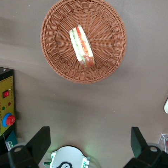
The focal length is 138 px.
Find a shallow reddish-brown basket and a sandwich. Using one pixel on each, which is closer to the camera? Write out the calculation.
Shallow reddish-brown basket: pixel (108, 37), depth ≈ 50.0 cm
Sandwich: pixel (82, 46), depth ≈ 43.1 cm
Depths: 43.1 < 50.0
Answer: sandwich
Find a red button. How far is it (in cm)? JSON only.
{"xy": [10, 120], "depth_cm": 56.8}
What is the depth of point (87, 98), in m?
0.603
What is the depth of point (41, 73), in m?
0.569
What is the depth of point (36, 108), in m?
0.628
